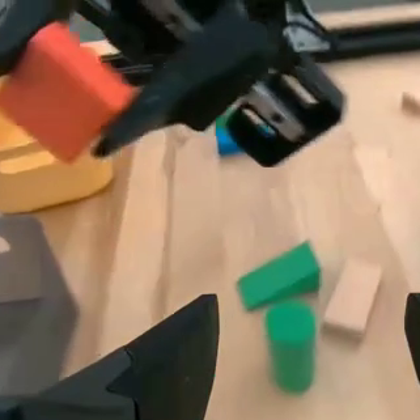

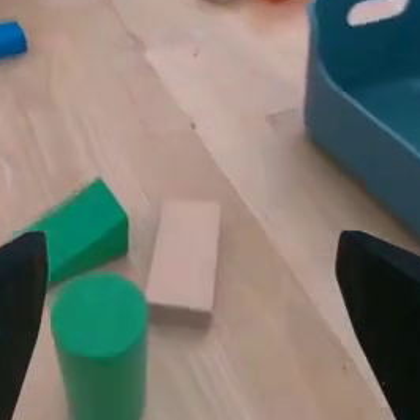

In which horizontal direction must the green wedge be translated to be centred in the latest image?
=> right
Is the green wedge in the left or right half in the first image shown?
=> right
